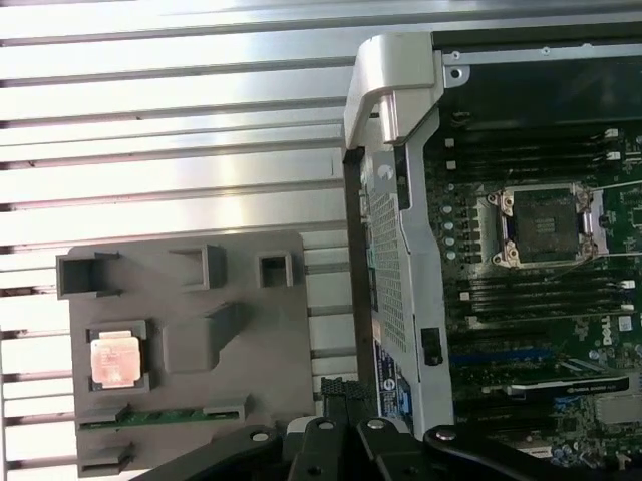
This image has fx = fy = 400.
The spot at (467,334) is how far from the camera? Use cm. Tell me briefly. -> About 35.6 centimeters from the camera.
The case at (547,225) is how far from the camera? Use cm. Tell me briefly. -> About 36.1 centimeters from the camera.
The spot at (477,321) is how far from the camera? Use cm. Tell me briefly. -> About 35.6 centimeters from the camera.
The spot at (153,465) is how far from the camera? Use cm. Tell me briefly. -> About 35.8 centimeters from the camera.
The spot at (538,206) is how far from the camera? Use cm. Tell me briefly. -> About 36.1 centimeters from the camera.
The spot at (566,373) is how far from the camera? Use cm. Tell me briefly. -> About 29.7 centimeters from the camera.
